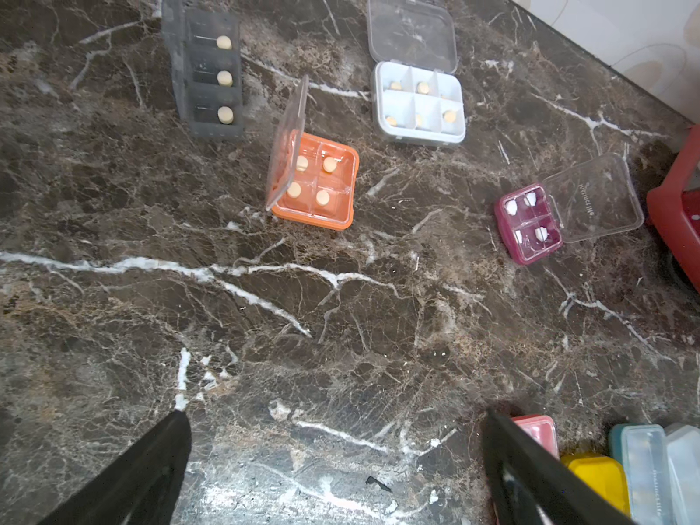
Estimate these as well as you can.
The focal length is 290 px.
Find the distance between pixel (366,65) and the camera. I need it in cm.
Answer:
~28.6 centimetres
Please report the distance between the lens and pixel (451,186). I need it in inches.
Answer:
~11.9 inches
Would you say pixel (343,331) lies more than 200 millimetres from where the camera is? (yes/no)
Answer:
Yes
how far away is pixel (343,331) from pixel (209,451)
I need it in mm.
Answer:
~122 millimetres
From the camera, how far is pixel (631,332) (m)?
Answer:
~0.366 metres
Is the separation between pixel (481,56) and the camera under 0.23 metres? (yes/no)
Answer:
No
